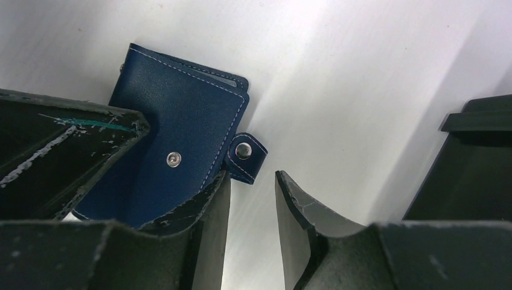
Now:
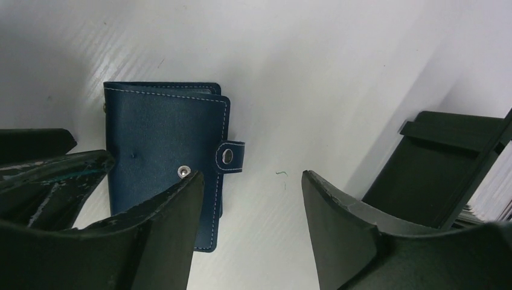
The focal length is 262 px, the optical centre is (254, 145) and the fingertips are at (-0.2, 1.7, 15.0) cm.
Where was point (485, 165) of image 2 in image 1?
out of view
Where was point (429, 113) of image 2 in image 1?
[480, 100]
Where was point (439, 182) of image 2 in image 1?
[510, 185]
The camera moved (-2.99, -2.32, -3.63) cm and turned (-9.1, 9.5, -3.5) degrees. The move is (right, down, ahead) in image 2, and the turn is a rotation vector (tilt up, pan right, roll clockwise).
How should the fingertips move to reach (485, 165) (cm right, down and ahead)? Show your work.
Match in image 1: out of view, so can't triangulate
Depth ~ 17.0 cm
Right of the camera = (x - centre x) * depth / focal length = (485 - 254) * 17.0 / 262 = 15.0 cm
Down from the camera = (y - centre y) * depth / focal length = (165 - 145) * 17.0 / 262 = 1.3 cm
From the fingertips = (right, down, depth) - fingertips = (15.0, 1.3, 17.0) - (-0.2, 1.7, 15.0) = (15.2, -0.4, 2.0) cm
If I closed now, would that point be between the fingertips? no
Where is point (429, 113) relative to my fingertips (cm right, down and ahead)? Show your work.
Match in image 1: (480, 100)
Lens distortion: small
Without the rotation = (480, 100) rotated by (9.1, -9.5, 3.5) degrees = (422, 75)
Shift in y = 75 - 113 = -38 px
Pixels from centre = 75 - 145 = -70 px
Depth = (focal length * move down - pixels from centre * move ahead) / shift = (262 * (-2.32) - (-70) * (-3.63)) / (-38) = (-607.84 - 254.1) / (-38) = -861.94 / (-38) = 22.7 cm
Right of the camera ~ 15.3 cm
Down from the camera ~ -2.9 cm
From the fingertips = (right, down, depth) - fingertips = (15.3, -2.9, 22.7) - (-0.2, 1.7, 15.0) = (15.5, -4.6, 7.7) cm
If I closed now, would that point be between the fingertips? no
